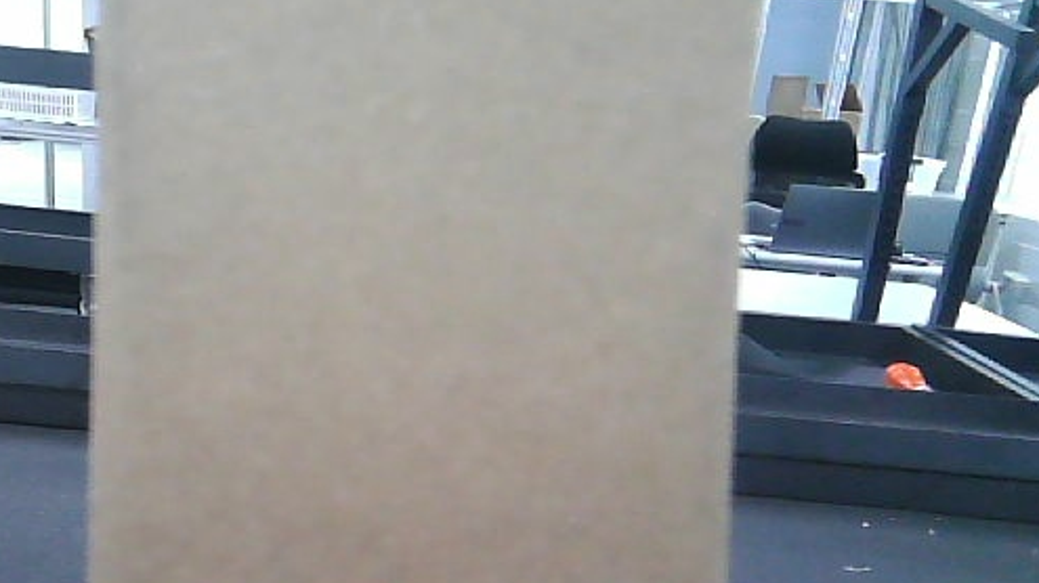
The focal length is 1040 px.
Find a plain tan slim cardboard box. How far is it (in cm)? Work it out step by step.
Pixel: (422, 361)
Opposite edges: (92, 438), (732, 450)
Apparent size = sqrt((732 - 92)**2 + (450 - 438)**2) = 640 px
Real size ~ 5.4 cm
Depth = focal length * real size / apparent size = 1040 * 5.4 / 640 = 8.8 cm
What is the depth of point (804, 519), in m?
0.93
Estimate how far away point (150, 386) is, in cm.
8.6
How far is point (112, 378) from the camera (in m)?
0.09
